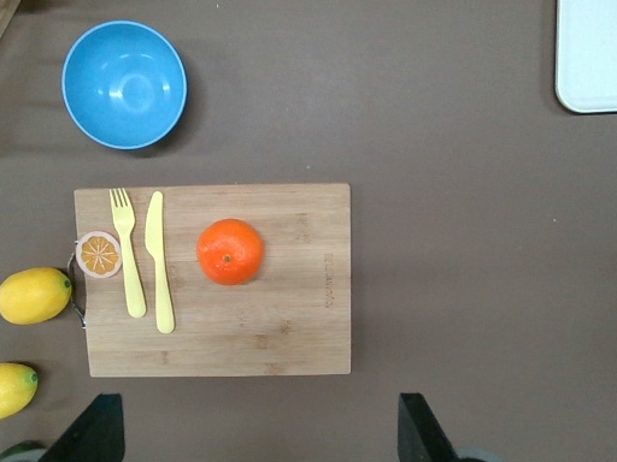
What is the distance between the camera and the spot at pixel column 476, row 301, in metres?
0.590 m or so.

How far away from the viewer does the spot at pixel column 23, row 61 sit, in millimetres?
Roughly 534 mm from the viewpoint.

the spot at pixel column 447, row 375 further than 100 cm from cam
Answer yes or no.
No

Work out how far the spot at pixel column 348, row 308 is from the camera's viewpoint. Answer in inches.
Somewhere near 22.6 in.

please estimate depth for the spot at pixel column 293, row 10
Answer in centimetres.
Somewhere near 53.6 cm.

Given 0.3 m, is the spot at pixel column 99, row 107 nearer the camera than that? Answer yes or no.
No

